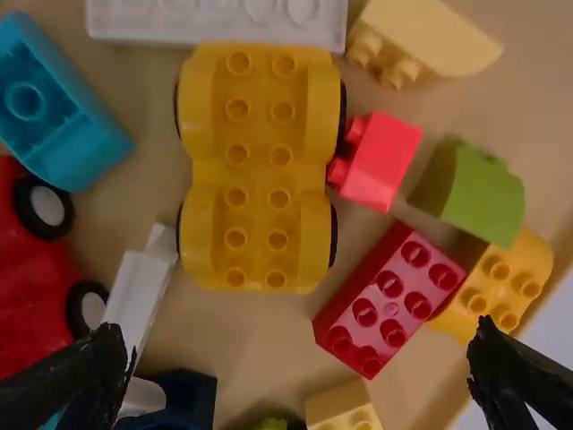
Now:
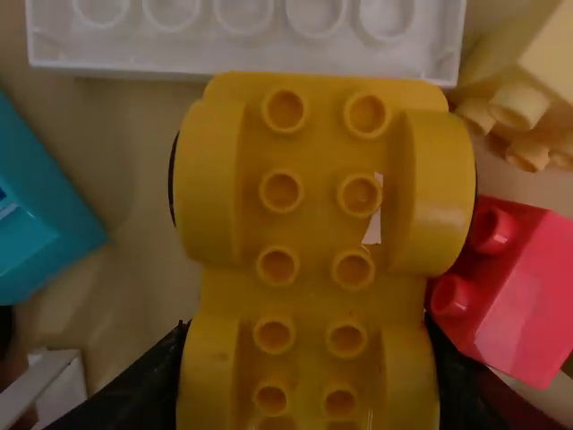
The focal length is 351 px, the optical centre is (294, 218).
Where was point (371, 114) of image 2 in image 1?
[288, 65]
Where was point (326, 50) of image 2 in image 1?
[267, 27]
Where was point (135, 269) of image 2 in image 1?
[152, 172]
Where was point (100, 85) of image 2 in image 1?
[127, 51]
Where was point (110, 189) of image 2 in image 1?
[134, 119]
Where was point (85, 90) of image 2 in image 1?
[117, 54]
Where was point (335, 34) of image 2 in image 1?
[272, 18]
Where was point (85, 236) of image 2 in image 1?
[124, 142]
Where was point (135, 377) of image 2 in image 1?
on the gripper
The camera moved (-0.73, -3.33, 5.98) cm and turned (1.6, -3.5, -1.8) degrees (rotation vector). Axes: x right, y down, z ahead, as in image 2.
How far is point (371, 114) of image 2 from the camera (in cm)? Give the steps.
Match in image 1: (288, 65)
Lens distortion: small
Corrected for the turn = (288, 65) rotated by (-1.6, 3.5, 1.8) degrees = (314, 77)
Disparity in x = 314 - 371 = -57 px
Pixels from centre = 314 - 294 = 20 px
Depth = (focal length × move right - pixels from centre × move ahead) / disparity = (351 × (-0.73) - 20 × 5.98) / (-57) = (-256.23 - 119.6) / (-57) = -375.83 / (-57) = 6.6 cm
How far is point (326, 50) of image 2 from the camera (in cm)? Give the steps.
Match in image 1: (267, 27)
Lens distortion: small
Corrected for the turn = (267, 27) rotated by (-1.6, 3.5, 1.8) degrees = (294, 40)
Disparity in x = 294 - 326 = -32 px
Pixels from centre = 294 - 294 = 0 px
Depth = (focal length × move right - pixels from centre × move ahead) / disparity = (351 × (-0.73) - 0 × 5.98) / (-32) = (-256.23 - 0) / (-32) = -256.23 / (-32) = 8.0 cm
